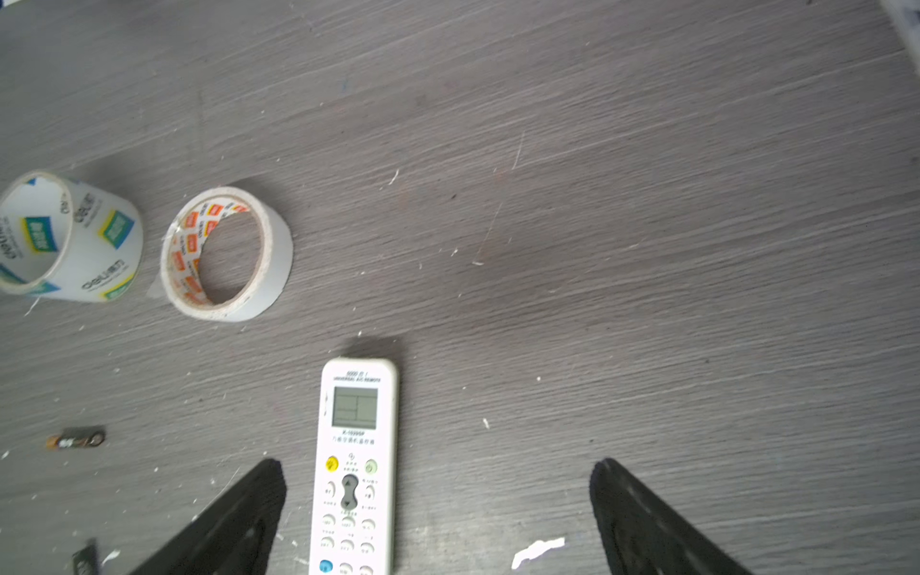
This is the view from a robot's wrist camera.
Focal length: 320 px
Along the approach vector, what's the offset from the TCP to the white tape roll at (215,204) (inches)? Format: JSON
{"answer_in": 7.4}
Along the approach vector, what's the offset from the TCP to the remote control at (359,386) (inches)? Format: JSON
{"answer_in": 3.7}
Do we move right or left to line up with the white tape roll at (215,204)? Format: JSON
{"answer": "left"}
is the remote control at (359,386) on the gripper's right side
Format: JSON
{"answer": false}
